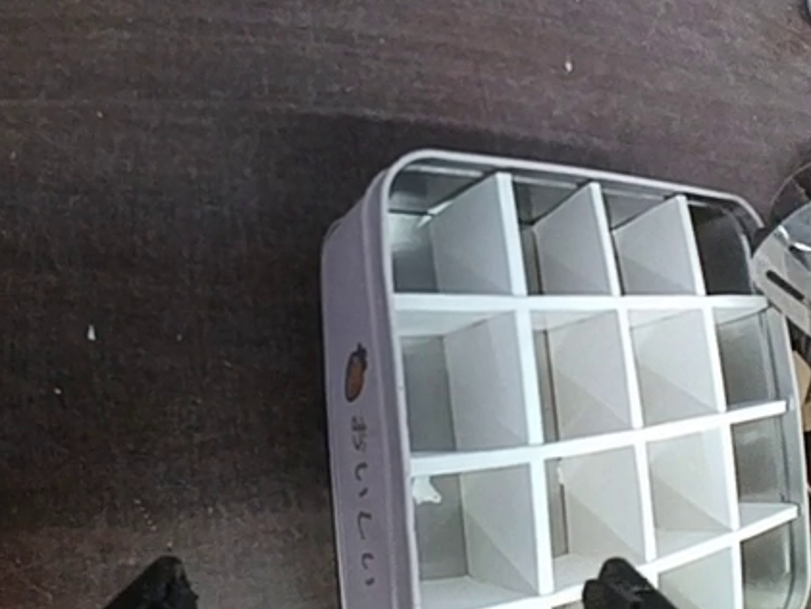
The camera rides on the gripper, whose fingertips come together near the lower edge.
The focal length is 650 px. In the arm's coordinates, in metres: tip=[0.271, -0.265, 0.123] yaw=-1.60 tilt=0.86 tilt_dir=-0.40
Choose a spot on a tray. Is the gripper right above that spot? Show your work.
Tray: at (563, 386)
Going straight down, the gripper lands at: (253, 541)
Offset right in the image ≈ 0.112 m
Offset up in the image ≈ 0.056 m
Image right, in the arm's axes = (cos(yaw), sin(yaw)) = (cos(-1.60), sin(-1.60)) = (-0.029, -1.000)
Image up, in the arm's axes = (-sin(yaw), cos(yaw)) = (1.000, -0.029)
Move = offset right × image right + offset up × image up = 0.112 × (-0.029, -1.000) + 0.056 × (1.000, -0.029) = (0.053, -0.114) m
Goal = tip + move = (0.271, -0.265) + (0.053, -0.114) = (0.324, -0.379) m
Length of the move = √(0.053² + (-0.114)²) = 0.126 m
Lined up (within 0.02 m)? 0.126 ≥ 0.02, so no
